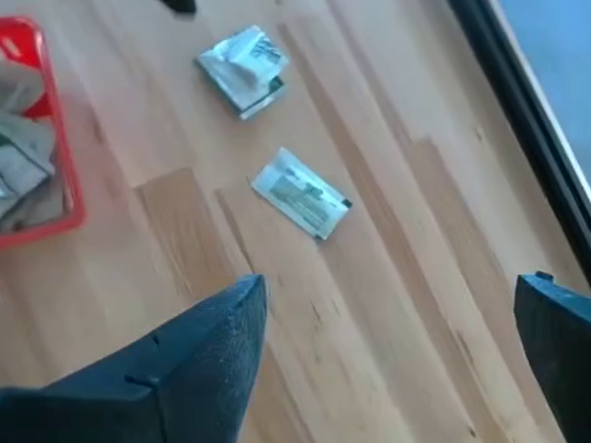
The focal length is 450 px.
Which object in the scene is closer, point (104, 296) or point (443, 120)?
point (104, 296)

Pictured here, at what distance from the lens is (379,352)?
304mm

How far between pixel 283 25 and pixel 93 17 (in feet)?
0.41

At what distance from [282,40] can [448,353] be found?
0.836 feet

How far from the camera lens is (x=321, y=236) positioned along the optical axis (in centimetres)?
30.7

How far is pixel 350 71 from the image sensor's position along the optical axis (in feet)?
1.07

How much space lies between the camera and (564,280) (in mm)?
328

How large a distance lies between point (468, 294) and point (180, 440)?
28.9 cm

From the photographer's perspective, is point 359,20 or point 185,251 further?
point 359,20

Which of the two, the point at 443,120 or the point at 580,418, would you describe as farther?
the point at 443,120

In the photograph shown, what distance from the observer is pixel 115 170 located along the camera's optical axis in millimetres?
297

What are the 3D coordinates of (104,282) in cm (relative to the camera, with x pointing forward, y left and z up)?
(28.8, 11.5, -3.7)

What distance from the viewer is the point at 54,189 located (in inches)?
10.49

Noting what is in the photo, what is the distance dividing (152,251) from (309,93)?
15.1 centimetres

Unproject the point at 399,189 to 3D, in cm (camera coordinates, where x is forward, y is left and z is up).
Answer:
(32.0, -7.7, 2.3)

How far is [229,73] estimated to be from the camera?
0.31m

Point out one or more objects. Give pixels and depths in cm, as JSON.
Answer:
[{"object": "folded slip", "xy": [243, 68], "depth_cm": 30.9}, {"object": "flatter slip", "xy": [301, 195], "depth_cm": 30.9}]

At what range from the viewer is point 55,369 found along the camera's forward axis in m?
0.28
